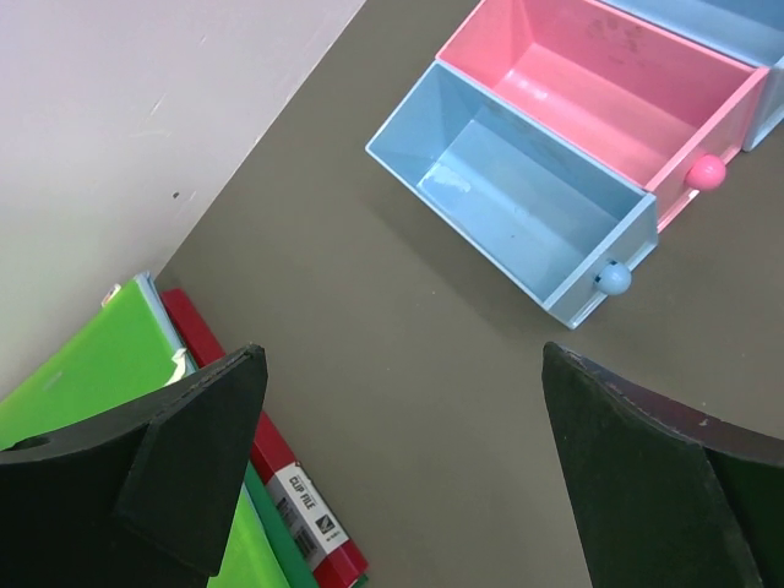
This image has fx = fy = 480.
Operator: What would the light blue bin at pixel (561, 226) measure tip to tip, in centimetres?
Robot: 18.3 cm
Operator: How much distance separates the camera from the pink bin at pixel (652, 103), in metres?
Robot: 0.312 m
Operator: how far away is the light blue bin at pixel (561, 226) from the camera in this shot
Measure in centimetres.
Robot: 32.2 cm
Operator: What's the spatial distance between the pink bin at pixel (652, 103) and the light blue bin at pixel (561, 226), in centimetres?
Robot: 9.8 cm
